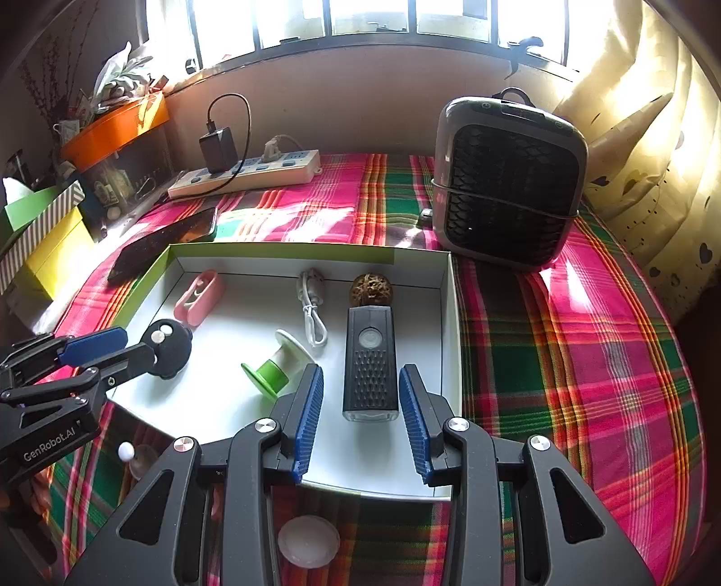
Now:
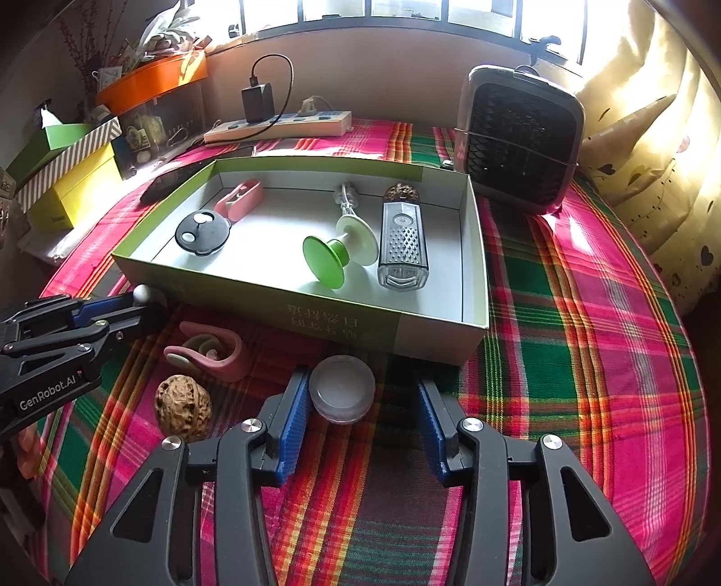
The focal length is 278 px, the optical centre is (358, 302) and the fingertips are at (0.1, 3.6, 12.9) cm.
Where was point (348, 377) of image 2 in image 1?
[314, 538]
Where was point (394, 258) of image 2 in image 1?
[360, 403]
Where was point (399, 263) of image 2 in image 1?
[365, 409]
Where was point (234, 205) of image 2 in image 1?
[192, 307]
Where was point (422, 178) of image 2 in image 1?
[395, 260]
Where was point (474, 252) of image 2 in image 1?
[452, 361]
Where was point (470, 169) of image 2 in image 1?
[452, 231]
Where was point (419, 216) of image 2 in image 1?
[390, 324]
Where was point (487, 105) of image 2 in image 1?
[470, 153]
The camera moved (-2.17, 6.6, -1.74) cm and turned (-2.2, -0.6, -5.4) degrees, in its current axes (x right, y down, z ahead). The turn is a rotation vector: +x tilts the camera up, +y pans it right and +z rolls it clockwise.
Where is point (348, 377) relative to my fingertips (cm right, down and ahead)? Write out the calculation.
Match in image 1: (314, 538)
Lens distortion: too large to triangulate
Depth ≈ 11.1 cm
Right of the camera = (x − centre x) × depth / focal length = (348 − 358) × 11.1 / 278 = -0.4 cm
Down from the camera = (y − centre y) × depth / focal length = (377 − 302) × 11.1 / 278 = 3.0 cm
Offset = (right, down, depth) − fingertips = (-0.4, 3.0, 11.1) − (0.1, 3.6, 12.9) = (-0.5, -0.6, -1.8) cm
If I closed now, would that point be between the fingertips? yes
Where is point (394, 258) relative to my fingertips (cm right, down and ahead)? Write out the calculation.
Match in image 1: (360, 403)
Lens distortion: small
With the camera's turn undone = (360, 403) rotated by (2.2, 0.6, 5.4) degrees = (354, 391)
Disparity in y = 391 − 258 = 133 px
Pixels from centre = 391 − 302 = 89 px
Depth = (focal length × move down − pixels from centre × move ahead) / disparity = (278 × 6.6 − 89 × (-1.74)) / 133 = (1834.8 − (-154.86)) / 133 = 1989.66 / 133 = 15.0 cm
Right of the camera = (x − centre x) × depth / focal length = (394 − 358) × 15.0 / 278 = 1.9 cm
Down from the camera = (y − centre y) × depth / focal length = (258 − 302) × 15.0 / 278 = -2.4 cm
Offset = (right, down, depth) − fingertips = (1.9, -2.4, 15.0) − (0.1, 3.6, 12.9) = (1.8, -6.0, 2.1) cm
If I closed now, would that point be between the fingertips? no
